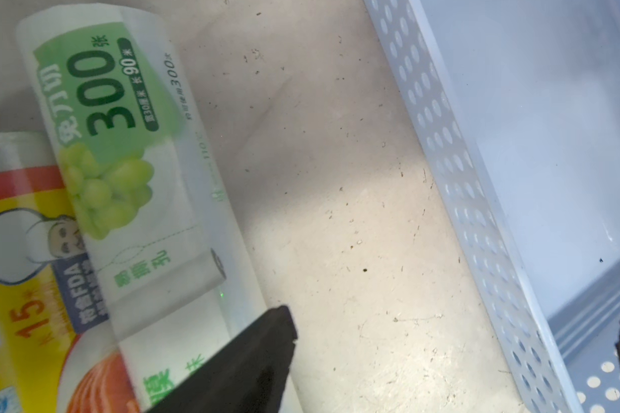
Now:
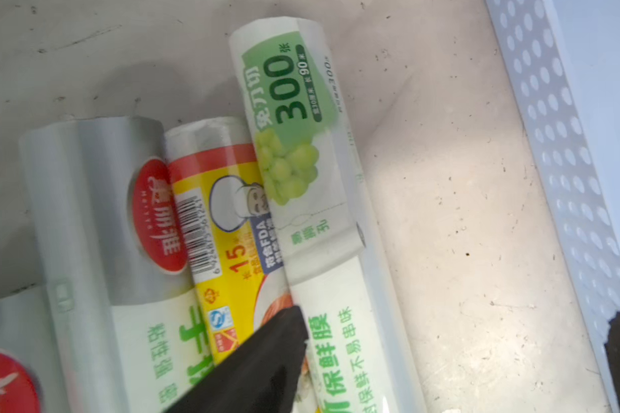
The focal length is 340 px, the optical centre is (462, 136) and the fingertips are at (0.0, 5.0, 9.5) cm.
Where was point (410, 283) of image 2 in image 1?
[297, 313]
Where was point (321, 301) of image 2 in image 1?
[163, 353]
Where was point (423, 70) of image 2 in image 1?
[304, 72]
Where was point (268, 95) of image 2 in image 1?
[76, 100]
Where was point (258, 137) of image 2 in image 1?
[62, 155]
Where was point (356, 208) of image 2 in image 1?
[213, 232]
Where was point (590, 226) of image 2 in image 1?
[484, 231]
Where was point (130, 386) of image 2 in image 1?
out of view
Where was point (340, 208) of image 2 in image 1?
[187, 233]
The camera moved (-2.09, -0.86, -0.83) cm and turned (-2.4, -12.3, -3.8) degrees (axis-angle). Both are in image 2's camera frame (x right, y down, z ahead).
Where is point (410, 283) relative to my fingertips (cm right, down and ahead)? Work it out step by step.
In image 1: (297, 313)
Lens distortion: small
Corrected for the turn = (297, 313) rotated by (2.4, 12.3, 3.8) degrees = (372, 275)
Shift in x = 372 - 410 = -38 px
Pixels from centre = 372 - 462 = -90 px
Depth = (focal length * move right - pixels from centre * move ahead) / shift = (340 * (-2.09) - (-90) * (-0.83)) / (-38) = (-710.6 - 74.7) / (-38) = -785.3 / (-38) = 20.7 cm
Right of the camera: about -3.2 cm
Down from the camera: about 8.4 cm
Offset = (right, down, depth) - fingertips = (-3.2, 8.4, 20.7) - (0.0, 5.0, 9.5) = (-3.2, 3.4, 11.2) cm
Between the fingers? no
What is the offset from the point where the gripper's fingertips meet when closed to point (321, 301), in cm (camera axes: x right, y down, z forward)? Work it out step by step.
In image 1: (163, 353)
Lens distortion: small
Corrected for the turn = (163, 353) rotated by (2.4, 12.3, 3.8) degrees = (268, 290)
Shift in x = 268 - 321 = -53 px
Pixels from centre = 268 - 462 = -194 px
Depth = (focal length * move right - pixels from centre * move ahead) / shift = (340 * (-2.09) - (-194) * (-0.83)) / (-53) = (-710.6 - 161.02) / (-53) = -871.62 / (-53) = 16.4 cm
Right of the camera: about -6.8 cm
Down from the camera: about 7.5 cm
Offset = (right, down, depth) - fingertips = (-6.8, 7.5, 16.4) - (0.0, 5.0, 9.5) = (-6.8, 2.5, 6.9) cm
Between the fingers? no
